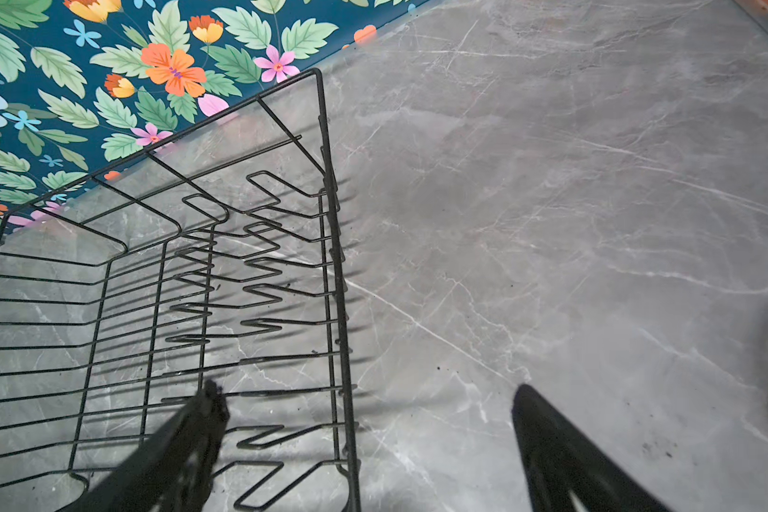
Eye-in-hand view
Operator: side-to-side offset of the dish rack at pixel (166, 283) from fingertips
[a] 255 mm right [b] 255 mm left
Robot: [b] 255 mm left
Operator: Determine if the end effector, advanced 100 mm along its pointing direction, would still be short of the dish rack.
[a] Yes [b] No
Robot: [a] Yes
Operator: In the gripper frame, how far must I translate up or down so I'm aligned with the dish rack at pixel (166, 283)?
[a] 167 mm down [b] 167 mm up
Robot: [a] 167 mm down
